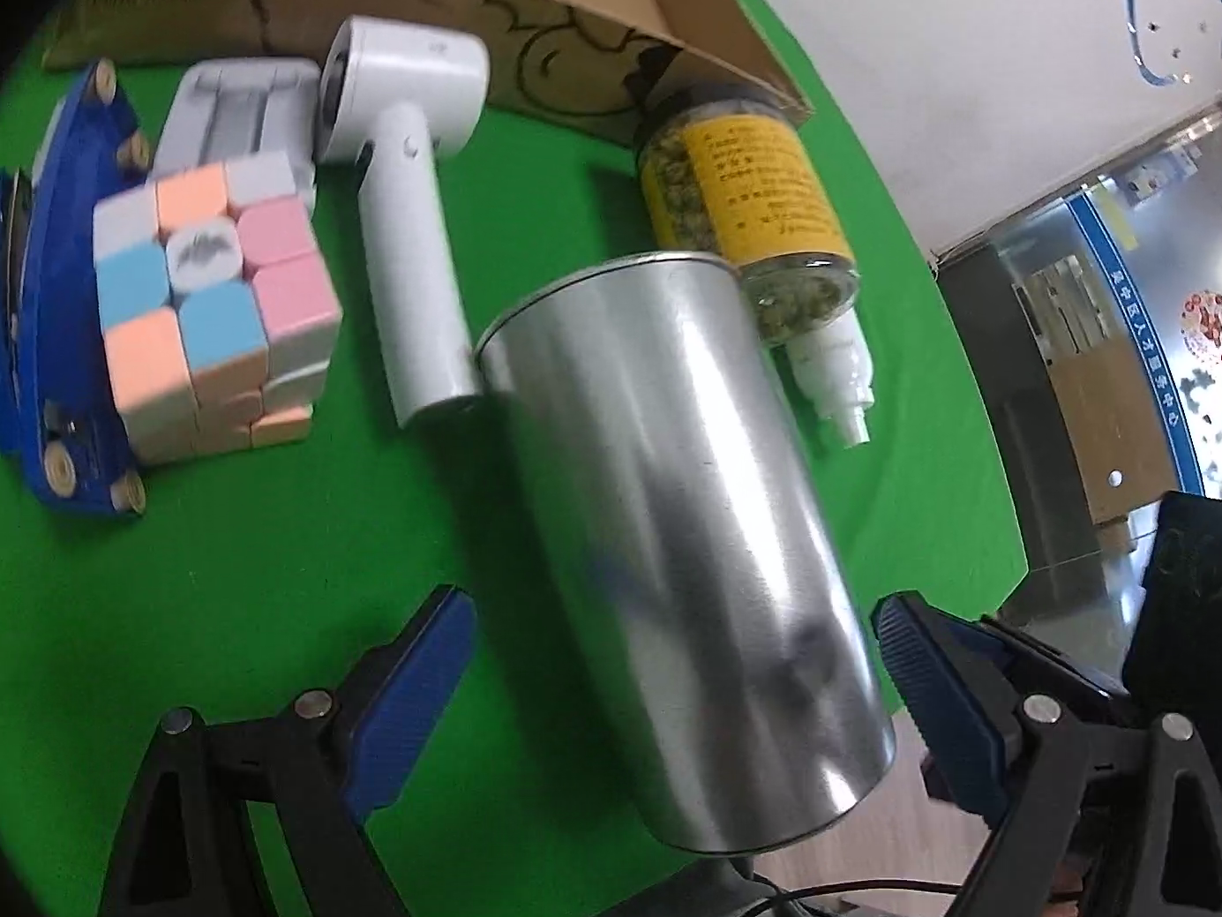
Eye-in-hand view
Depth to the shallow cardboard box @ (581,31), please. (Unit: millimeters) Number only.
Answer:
188
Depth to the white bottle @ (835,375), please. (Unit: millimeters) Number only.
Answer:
274
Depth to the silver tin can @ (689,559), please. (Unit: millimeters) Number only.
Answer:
126
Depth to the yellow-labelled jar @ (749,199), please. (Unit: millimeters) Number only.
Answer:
213
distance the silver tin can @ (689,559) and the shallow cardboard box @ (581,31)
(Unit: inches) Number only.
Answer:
8.7
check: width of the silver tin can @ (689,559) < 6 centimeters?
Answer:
no
